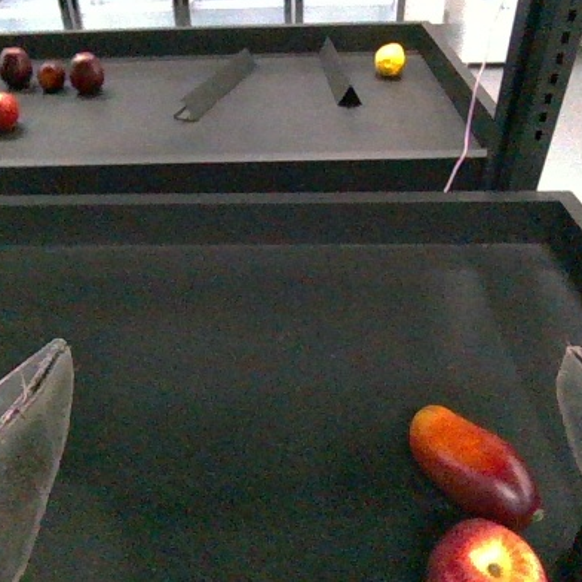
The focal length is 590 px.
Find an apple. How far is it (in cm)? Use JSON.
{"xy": [481, 556], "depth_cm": 39.8}
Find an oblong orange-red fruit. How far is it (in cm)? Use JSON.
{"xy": [475, 465], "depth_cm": 47.3}
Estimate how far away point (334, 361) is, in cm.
64.2
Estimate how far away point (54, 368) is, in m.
0.089
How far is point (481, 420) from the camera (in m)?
0.567
